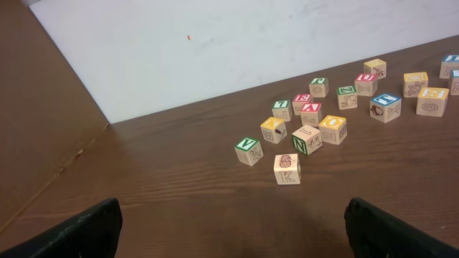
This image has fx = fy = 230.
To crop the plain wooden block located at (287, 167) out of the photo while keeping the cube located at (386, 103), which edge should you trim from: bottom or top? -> bottom
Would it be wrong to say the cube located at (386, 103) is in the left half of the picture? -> yes
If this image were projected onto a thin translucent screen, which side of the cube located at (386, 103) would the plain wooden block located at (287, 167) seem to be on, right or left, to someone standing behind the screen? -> right
